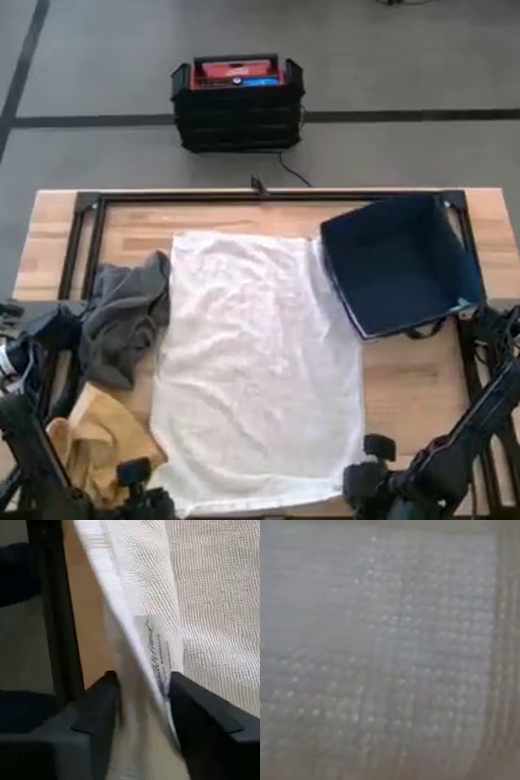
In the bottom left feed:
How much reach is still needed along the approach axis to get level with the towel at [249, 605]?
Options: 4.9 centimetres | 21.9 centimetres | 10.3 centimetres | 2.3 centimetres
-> 4.9 centimetres
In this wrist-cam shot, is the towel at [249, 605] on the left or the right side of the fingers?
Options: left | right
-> right
